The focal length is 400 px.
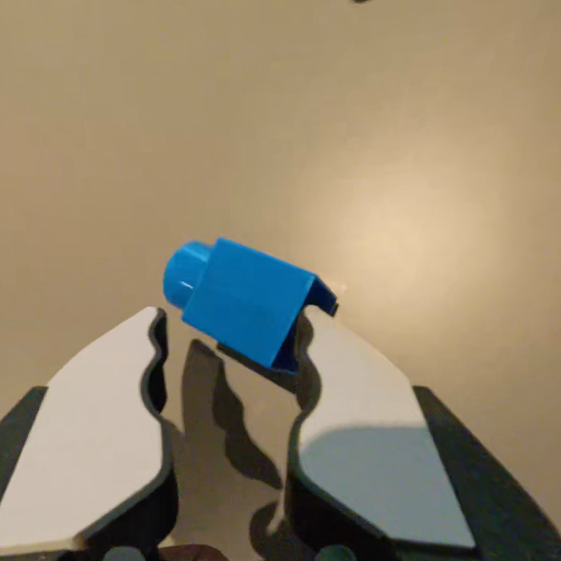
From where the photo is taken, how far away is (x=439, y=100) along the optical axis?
16.1 centimetres

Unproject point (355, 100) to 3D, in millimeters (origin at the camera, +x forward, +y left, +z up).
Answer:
(169, -26, 65)

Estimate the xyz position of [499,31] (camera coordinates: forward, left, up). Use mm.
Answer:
(160, -71, 79)

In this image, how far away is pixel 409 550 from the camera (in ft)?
0.19

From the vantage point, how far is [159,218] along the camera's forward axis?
7.20 inches

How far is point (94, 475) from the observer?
0.06m

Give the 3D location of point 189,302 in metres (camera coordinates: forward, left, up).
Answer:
(0.135, 0.032, -0.009)

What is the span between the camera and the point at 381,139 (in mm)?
164

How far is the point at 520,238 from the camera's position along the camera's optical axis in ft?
0.47

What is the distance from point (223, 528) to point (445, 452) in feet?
0.36

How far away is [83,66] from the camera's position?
0.21 meters

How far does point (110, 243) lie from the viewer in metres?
0.19

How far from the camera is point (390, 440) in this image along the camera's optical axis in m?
0.08
